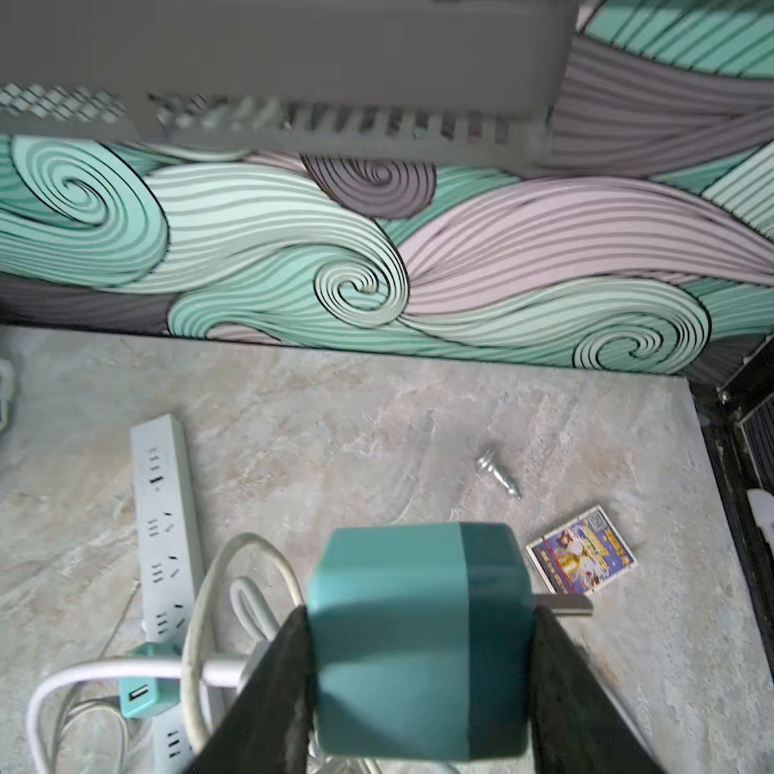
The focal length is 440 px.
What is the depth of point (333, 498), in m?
0.459
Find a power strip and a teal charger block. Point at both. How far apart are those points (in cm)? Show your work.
Power strip: at (168, 541), depth ≈ 40.6 cm
Teal charger block: at (418, 595), depth ≈ 8.2 cm
Offset in the image plane ≈ 25.2 cm
Depth offset = 40.6 − 8.2 = 32.4 cm
Straight-line distance = √(offset in the image plane² + depth offset²) = √(25.2² + 32.4²) = 41.0 cm
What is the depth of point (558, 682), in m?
0.070
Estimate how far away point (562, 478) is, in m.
0.474
